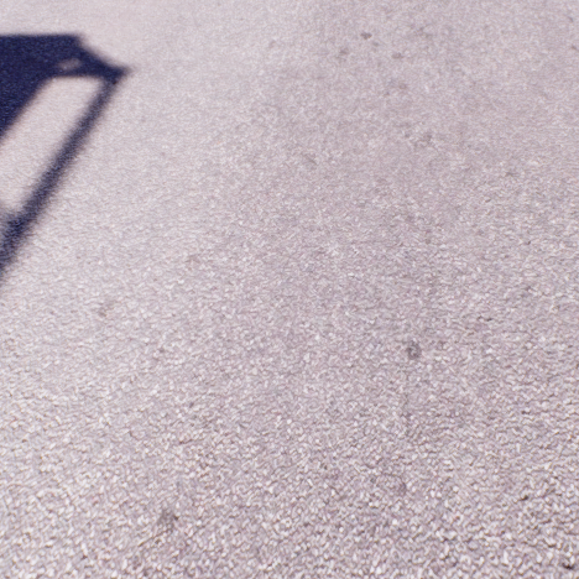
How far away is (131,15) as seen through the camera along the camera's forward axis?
259 centimetres

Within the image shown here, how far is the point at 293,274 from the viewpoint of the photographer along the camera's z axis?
1.33 metres

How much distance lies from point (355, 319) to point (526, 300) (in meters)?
0.54

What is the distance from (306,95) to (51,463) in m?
1.78

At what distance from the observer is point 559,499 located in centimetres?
89

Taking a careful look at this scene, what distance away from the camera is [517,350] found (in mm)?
1099

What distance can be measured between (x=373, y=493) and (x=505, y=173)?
1.28 meters

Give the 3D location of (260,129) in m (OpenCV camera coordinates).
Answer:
(-0.12, -0.72, 1.80)

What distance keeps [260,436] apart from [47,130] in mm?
1770

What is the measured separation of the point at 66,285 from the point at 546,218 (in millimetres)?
1686

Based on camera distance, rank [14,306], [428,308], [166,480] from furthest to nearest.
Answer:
[14,306] → [428,308] → [166,480]

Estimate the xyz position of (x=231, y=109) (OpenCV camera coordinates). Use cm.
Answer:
(-27, -85, 191)

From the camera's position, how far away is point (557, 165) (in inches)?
59.7

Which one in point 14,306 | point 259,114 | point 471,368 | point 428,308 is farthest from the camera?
point 259,114

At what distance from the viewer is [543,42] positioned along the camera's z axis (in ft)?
6.73

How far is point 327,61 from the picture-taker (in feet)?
6.89

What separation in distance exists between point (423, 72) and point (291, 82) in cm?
67

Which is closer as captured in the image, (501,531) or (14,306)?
(501,531)

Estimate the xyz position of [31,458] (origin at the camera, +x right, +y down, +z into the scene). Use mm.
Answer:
(-663, 438, 1062)

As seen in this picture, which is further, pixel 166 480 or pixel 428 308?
pixel 428 308

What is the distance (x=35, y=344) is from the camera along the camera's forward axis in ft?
4.13

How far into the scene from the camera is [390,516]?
2.96ft

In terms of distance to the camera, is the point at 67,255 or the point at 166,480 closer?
the point at 166,480
